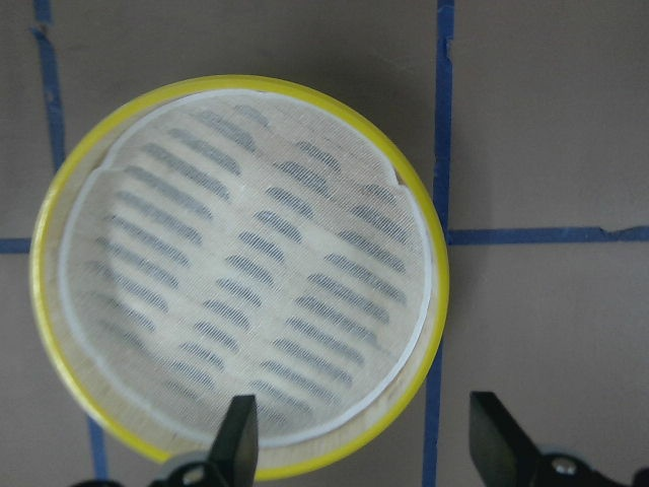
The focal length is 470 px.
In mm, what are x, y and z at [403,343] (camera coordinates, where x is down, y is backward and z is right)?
(60, -284, 46)

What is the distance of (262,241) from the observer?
0.28 metres

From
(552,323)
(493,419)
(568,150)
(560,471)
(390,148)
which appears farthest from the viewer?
(552,323)

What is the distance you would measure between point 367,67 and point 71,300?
0.22m

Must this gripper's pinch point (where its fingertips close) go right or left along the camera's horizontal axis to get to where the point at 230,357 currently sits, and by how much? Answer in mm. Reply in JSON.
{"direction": "left", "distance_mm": 72}

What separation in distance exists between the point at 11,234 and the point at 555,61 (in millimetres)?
358

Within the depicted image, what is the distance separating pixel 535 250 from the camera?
0.991ft

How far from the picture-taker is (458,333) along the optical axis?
31.6 cm

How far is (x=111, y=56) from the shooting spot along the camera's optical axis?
0.927ft

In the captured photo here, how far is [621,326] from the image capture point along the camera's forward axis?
0.31 meters

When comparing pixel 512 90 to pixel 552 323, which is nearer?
pixel 512 90

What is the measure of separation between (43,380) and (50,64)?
212mm

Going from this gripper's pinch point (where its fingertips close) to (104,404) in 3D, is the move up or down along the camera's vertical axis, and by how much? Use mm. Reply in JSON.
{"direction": "down", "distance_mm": 35}

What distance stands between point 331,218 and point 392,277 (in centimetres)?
5.1

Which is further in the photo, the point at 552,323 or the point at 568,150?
the point at 552,323

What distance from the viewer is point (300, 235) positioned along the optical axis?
0.28 metres

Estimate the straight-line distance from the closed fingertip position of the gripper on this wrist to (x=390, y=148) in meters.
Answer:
0.13

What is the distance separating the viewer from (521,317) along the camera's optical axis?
0.31 metres

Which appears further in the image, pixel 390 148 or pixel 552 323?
pixel 552 323

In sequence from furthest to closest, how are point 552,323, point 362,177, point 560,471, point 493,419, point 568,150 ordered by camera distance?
point 552,323, point 568,150, point 362,177, point 493,419, point 560,471

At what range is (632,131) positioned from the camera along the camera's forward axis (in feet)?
0.94

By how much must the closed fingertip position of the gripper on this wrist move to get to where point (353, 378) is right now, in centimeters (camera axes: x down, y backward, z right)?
(2.7, -13.5, 0.5)

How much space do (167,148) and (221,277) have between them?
0.08 metres

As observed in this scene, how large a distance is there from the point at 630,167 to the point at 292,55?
0.715ft

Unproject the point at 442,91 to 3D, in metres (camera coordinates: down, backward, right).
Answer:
(-0.091, -0.283, 0.070)

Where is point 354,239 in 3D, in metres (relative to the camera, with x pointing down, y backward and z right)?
(-0.002, -0.278, 0.016)

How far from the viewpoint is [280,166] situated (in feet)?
0.88
